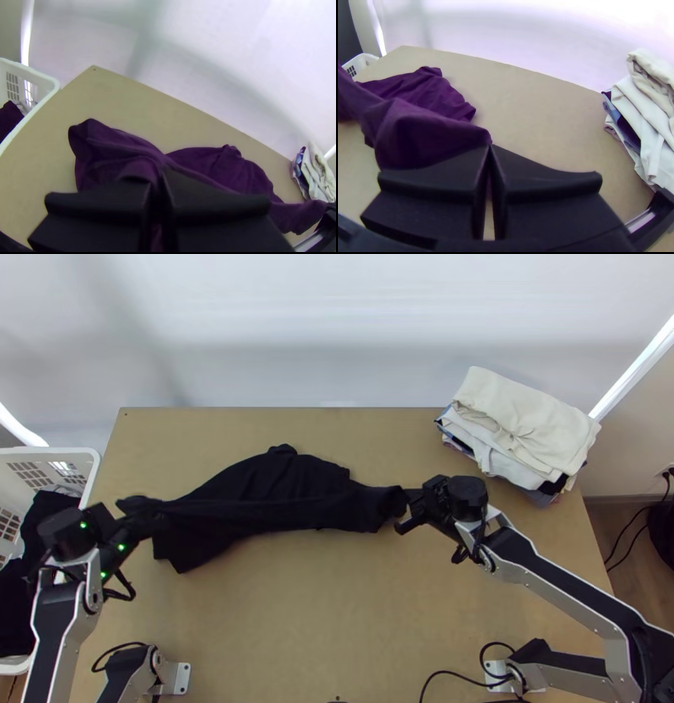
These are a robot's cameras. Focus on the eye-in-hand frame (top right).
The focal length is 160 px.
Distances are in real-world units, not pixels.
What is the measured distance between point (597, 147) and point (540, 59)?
0.306 metres

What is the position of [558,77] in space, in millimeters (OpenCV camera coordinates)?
(162, -143, 450)

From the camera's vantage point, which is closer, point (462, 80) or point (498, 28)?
point (462, 80)

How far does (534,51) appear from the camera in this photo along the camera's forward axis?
0.435 m

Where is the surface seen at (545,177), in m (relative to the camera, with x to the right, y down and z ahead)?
(0.013, 0.017, 0.050)

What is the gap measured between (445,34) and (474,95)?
38.5 centimetres

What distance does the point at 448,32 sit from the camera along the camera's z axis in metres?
0.518

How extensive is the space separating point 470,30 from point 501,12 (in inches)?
5.58

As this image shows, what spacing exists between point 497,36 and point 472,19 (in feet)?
0.358

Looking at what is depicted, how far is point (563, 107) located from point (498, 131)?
15.2 centimetres

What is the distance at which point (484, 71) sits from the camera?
41.7cm

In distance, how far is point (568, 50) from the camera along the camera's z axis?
387 millimetres

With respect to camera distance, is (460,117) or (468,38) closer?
(460,117)

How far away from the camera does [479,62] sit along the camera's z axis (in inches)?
17.76

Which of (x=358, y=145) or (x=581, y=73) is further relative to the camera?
(x=581, y=73)

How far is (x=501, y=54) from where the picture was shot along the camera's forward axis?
49.0cm

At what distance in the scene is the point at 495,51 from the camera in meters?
0.494

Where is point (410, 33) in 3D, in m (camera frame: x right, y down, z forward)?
(-0.473, -0.456, 0.600)

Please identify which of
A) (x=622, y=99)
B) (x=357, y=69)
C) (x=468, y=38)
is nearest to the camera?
(x=622, y=99)

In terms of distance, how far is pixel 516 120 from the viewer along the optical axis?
30.4cm

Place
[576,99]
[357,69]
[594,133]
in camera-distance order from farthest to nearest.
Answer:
[357,69] > [576,99] > [594,133]

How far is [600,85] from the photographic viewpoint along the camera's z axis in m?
0.398

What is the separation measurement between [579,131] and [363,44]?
1729mm
